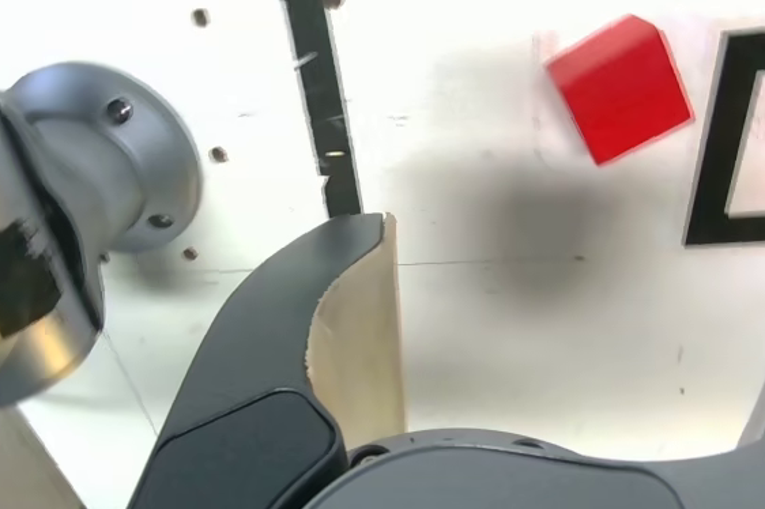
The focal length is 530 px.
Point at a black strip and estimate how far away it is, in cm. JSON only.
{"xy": [306, 17], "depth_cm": 24.1}
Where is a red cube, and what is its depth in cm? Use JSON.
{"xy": [618, 82], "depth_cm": 20.5}
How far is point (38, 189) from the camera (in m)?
0.203
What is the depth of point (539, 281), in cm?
30.4
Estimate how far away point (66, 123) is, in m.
0.250
